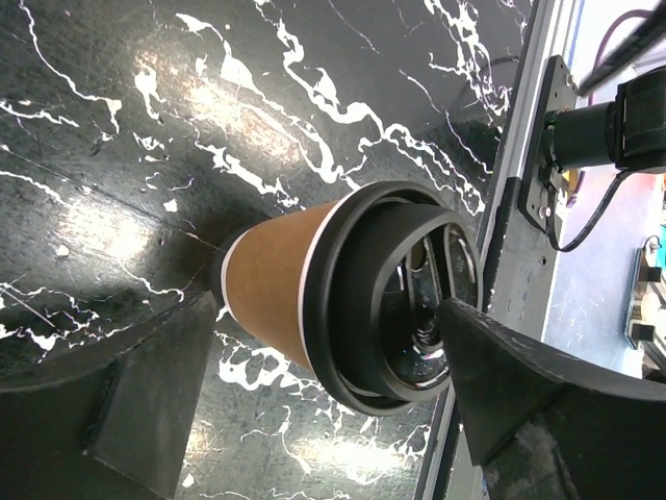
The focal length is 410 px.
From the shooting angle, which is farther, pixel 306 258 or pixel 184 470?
pixel 184 470

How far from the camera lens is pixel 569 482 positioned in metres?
0.072

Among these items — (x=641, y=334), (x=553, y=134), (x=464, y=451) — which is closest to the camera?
(x=464, y=451)

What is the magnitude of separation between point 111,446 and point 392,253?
86mm

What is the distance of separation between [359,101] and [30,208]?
0.647 ft

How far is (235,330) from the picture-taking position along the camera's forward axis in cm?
21.7

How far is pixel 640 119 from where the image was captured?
1.179ft

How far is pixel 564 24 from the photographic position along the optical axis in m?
0.488

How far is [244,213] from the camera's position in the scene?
21.9 cm

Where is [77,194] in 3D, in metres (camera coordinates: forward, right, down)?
(0.169, -0.108, -0.025)

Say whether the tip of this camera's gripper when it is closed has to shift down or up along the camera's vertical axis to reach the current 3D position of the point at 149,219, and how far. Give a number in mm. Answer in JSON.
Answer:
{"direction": "up", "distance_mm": 35}

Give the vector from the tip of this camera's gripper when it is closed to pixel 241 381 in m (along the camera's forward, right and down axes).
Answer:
(0.071, -0.048, 0.050)

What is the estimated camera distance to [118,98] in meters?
0.178

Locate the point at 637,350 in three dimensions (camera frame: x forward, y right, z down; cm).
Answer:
(71.1, 53.7, 17.1)

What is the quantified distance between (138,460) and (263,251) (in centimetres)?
9.1

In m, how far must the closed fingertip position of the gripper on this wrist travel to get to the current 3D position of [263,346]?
0.094

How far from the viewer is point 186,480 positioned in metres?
0.201

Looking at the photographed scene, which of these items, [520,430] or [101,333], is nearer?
[520,430]

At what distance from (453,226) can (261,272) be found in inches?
2.98

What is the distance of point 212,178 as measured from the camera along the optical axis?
20.8 cm

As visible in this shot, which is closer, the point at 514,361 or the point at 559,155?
the point at 514,361

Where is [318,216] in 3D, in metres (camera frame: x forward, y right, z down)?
(0.146, -0.006, -0.014)

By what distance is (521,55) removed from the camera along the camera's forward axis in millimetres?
423

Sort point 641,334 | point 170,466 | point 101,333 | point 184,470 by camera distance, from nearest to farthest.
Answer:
point 170,466 < point 101,333 < point 184,470 < point 641,334

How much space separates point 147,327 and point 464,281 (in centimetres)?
11.6

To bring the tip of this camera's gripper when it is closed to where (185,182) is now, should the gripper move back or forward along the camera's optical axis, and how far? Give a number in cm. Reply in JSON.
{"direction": "forward", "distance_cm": 4.9}

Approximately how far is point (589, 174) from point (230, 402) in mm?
558
